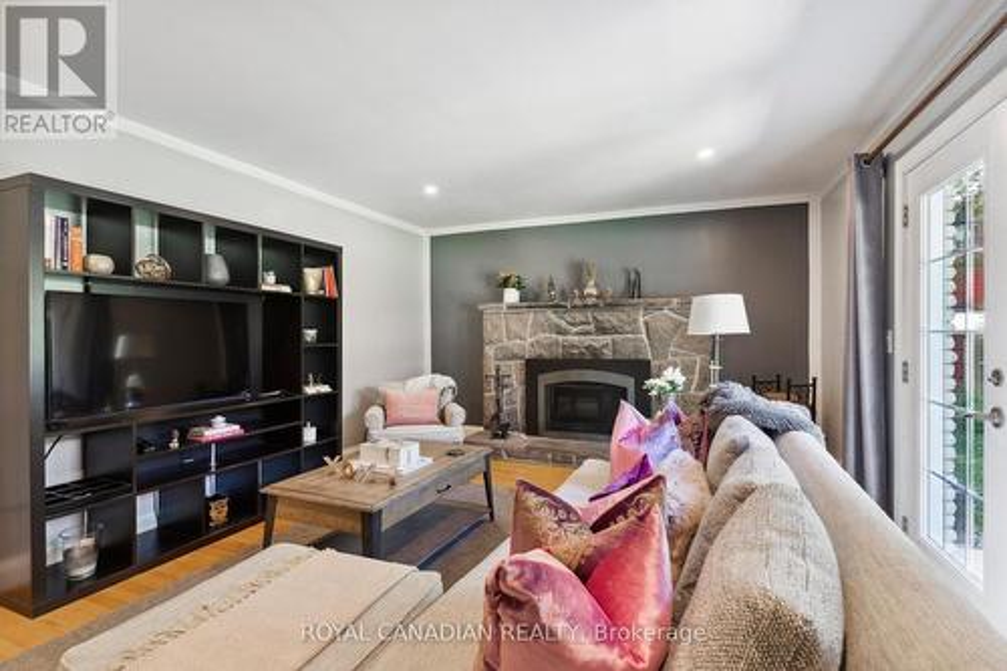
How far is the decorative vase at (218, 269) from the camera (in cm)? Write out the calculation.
Opposite edges: (216, 253), (216, 285)
True size ≈ 20.1 cm
Apparent size = 285 − 253 = 32 px
Focal length ≈ 480 px
Distance = focal length × true size / apparent size = 480 × 20.1 / 32 = 301.5 cm
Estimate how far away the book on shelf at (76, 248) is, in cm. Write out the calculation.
Opposite edges: (75, 224), (77, 272)
True size ≈ 23.6 cm
Apparent size = √((77 − 75)² + (272 − 224)²) = 48 px
Distance = focal length × true size / apparent size = 480 × 23.6 / 48 = 236.0 cm
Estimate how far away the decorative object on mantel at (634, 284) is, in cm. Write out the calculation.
Opposite edges: (633, 267), (634, 298)
True size ≈ 31.3 cm
Apparent size = √((634 − 633)² + (298 − 267)²) = 31 px
Distance = focal length × true size / apparent size = 480 × 31.3 / 31 = 484.6 cm
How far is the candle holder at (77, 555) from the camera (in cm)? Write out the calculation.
Opposite edges: (79, 532), (79, 580)
True size ≈ 23.6 cm
Apparent size = 580 − 532 = 48 px
Distance = focal length × true size / apparent size = 480 × 23.6 / 48 = 236.0 cm
